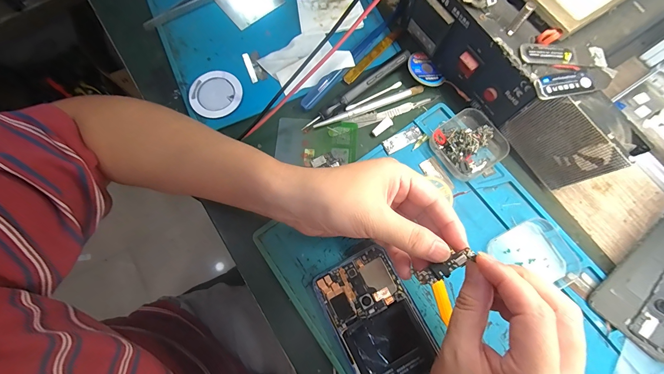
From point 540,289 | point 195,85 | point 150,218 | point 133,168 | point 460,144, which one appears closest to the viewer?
point 540,289

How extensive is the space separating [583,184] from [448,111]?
0.157m

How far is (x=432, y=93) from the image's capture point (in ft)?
1.075

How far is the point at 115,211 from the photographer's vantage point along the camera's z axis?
3.193 feet

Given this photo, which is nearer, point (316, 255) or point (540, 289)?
point (540, 289)

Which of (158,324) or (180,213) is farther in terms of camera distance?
(180,213)

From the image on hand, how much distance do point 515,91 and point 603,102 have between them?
61 mm

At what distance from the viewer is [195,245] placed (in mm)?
1061

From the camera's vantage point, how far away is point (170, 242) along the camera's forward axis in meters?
1.046

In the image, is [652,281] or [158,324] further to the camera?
[158,324]

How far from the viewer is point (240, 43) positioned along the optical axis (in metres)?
0.349

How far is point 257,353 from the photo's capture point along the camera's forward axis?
17.68 inches

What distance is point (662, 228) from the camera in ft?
0.881

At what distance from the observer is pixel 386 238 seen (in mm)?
205

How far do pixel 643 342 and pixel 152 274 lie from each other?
47.25 inches

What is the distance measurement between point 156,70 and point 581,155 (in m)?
0.437

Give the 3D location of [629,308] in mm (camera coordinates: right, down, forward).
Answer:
(265, 107, 262)

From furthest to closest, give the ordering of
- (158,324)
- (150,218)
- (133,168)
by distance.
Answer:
(150,218) > (158,324) > (133,168)

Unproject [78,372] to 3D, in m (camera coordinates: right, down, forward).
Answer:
(-0.187, 0.137, 0.217)

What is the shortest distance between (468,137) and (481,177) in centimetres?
4.4

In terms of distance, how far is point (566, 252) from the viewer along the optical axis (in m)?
0.277

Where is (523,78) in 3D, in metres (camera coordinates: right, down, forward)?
(0.158, -0.089, 0.243)

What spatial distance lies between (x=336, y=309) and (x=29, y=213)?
10.11 inches
